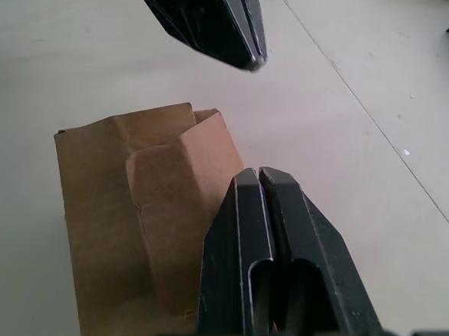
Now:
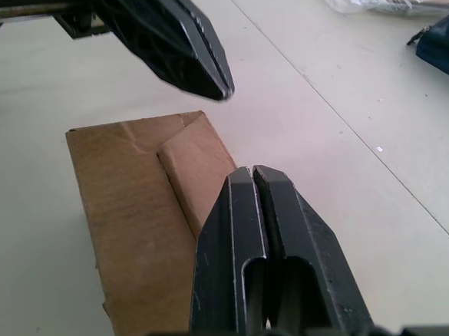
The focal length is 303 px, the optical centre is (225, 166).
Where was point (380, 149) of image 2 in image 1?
[407, 152]
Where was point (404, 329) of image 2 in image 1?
on the gripper
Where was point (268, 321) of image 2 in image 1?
on the gripper
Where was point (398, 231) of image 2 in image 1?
[419, 247]
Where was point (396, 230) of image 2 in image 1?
[416, 246]
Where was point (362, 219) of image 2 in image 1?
[382, 231]
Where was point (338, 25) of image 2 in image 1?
[373, 4]
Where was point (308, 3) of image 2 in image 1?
out of view
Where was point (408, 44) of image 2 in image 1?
[448, 32]
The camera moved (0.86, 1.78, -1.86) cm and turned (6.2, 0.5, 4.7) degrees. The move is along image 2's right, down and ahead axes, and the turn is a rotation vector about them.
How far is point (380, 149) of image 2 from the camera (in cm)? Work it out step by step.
Same point in image 1: (407, 152)
Lens distortion: small
Without the rotation = (407, 152) rotated by (-6.2, -0.5, -4.7) degrees = (403, 170)
Parallax in x = 403 − 380 = 23 px
Pixels from centre = 403 − 225 = 178 px
Depth = (focal length × move right − pixels from centre × move ahead) ÷ parallax = (303 × 0.86 − 178 × (-1.86)) ÷ 23 = (260.58 − (-331.08)) ÷ 23 = 591.66 ÷ 23 = 25.7 cm
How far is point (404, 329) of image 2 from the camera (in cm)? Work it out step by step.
Same point in image 1: it moves with the camera, so can't triangulate
Depth ≈ 4.9 cm
